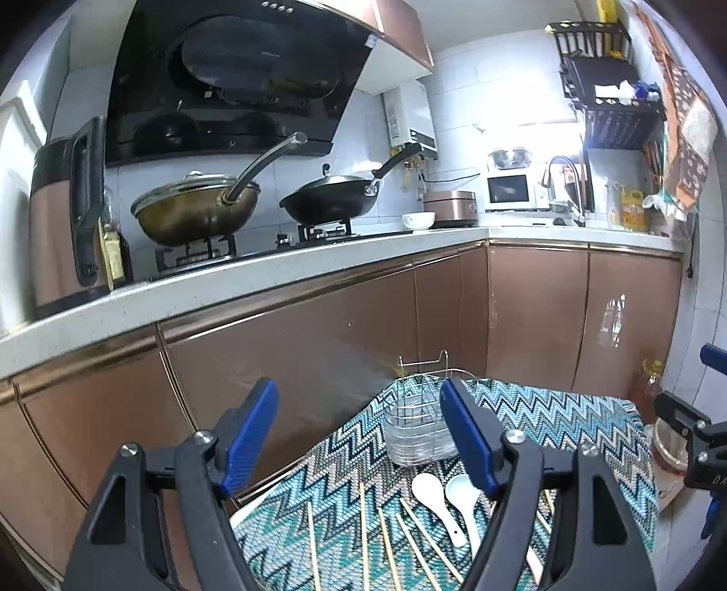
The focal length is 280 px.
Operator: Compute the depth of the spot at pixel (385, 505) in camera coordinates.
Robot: 32.0 cm
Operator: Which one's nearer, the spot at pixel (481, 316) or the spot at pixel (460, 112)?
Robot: The spot at pixel (481, 316)
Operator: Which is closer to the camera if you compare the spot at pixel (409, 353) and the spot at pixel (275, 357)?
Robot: The spot at pixel (275, 357)
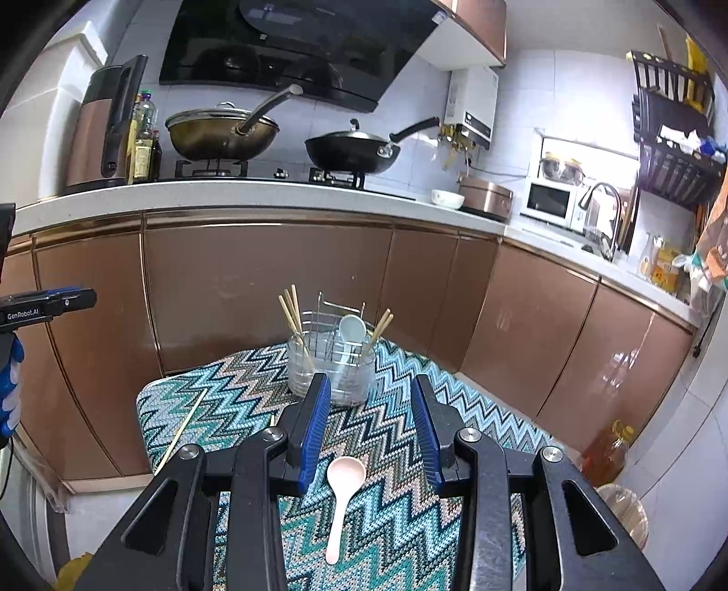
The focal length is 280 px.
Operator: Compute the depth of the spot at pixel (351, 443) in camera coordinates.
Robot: 38.7 cm
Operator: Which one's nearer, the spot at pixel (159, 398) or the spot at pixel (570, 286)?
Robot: The spot at pixel (159, 398)
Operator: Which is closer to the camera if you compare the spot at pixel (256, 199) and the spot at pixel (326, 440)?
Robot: The spot at pixel (326, 440)
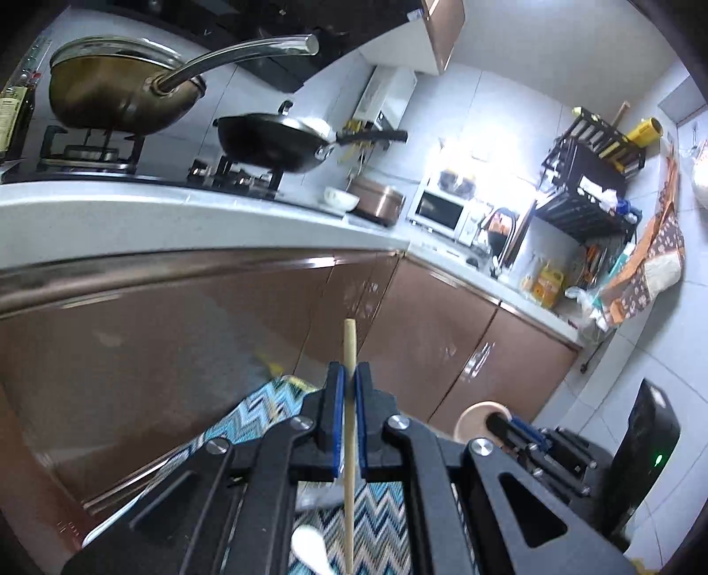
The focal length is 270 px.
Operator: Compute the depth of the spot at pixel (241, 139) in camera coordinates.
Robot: 50.2 cm
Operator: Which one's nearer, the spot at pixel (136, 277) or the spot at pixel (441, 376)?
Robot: The spot at pixel (136, 277)
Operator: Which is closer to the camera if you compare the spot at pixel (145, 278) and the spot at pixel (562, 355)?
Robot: The spot at pixel (145, 278)
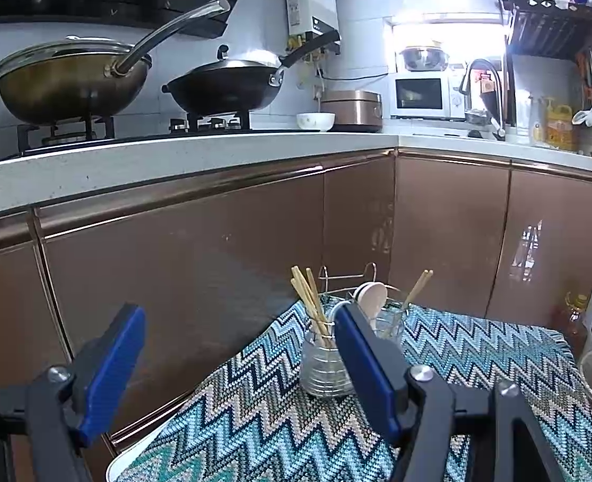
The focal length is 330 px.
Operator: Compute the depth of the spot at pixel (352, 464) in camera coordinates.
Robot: 30.7 cm
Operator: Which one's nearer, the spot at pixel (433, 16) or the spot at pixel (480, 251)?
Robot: The spot at pixel (480, 251)
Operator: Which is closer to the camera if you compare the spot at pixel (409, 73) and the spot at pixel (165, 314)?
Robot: The spot at pixel (165, 314)
